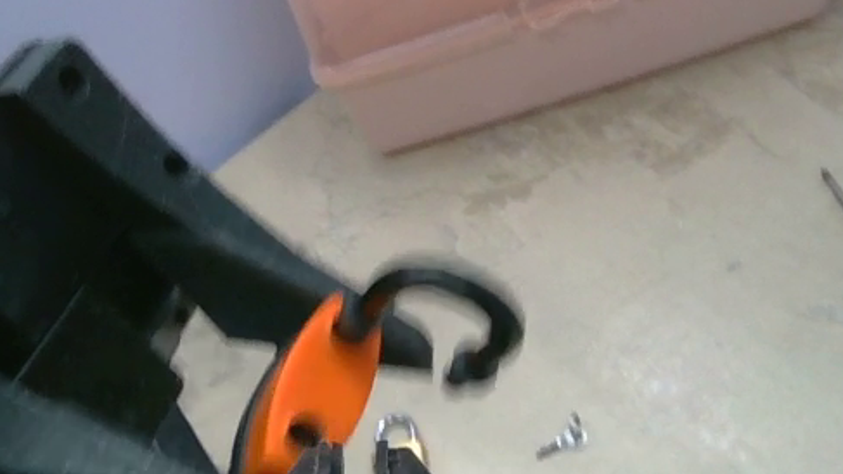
- Would the gripper miss the black curved shackle seen at column 476, row 360 by more than 5 cm if it went straight ahead?
- no
- Is the small silver key seen at column 573, row 438 more than 18 cm from the gripper's fingertips in a straight line?
- yes
- Is the black curved shackle seen at column 476, row 360 at a larger or smaller distance from the camera than the small silver key seen at column 573, row 438? Say farther or closer.
- closer
